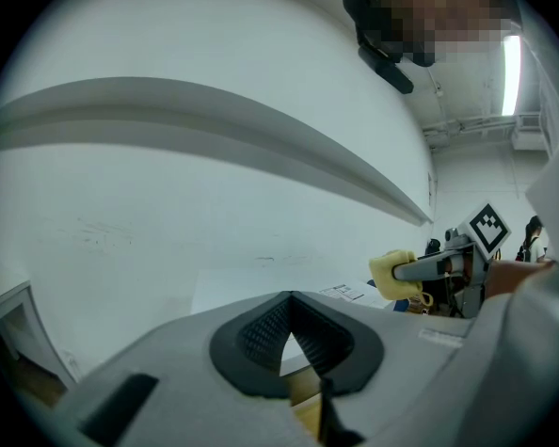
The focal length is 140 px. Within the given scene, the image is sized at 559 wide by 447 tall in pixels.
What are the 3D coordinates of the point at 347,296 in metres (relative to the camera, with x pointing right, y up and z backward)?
(0.154, -0.168, -0.282)

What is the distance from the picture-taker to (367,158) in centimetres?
62.0

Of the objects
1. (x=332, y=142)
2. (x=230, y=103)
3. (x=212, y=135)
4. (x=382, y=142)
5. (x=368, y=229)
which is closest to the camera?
(x=230, y=103)

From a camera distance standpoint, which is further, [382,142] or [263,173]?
[382,142]

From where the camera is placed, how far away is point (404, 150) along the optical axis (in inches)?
36.99

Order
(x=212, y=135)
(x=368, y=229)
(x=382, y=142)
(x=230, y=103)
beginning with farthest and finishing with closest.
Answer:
1. (x=368, y=229)
2. (x=382, y=142)
3. (x=212, y=135)
4. (x=230, y=103)

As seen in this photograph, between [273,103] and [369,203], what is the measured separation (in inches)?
34.77

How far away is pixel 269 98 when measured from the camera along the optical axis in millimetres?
368

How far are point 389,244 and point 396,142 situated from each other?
2.969 ft

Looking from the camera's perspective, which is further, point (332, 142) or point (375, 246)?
point (375, 246)

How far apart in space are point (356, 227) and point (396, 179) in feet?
1.596

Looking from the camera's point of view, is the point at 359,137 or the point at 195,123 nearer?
the point at 195,123

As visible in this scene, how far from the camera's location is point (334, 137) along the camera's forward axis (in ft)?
1.657

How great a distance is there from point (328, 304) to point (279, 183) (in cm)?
54.7

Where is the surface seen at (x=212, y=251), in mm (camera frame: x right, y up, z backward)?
(-238, -99, -473)

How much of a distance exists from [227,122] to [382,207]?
1214mm

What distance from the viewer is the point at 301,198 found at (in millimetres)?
635

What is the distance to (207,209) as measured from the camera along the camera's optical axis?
1.516ft

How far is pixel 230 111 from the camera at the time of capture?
1.320ft

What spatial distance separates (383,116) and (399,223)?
3.501 ft

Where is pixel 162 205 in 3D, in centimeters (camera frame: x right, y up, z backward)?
(-38.3, 5.9, -39.2)

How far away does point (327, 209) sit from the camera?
0.717 metres

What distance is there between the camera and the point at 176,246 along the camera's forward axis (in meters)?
0.417
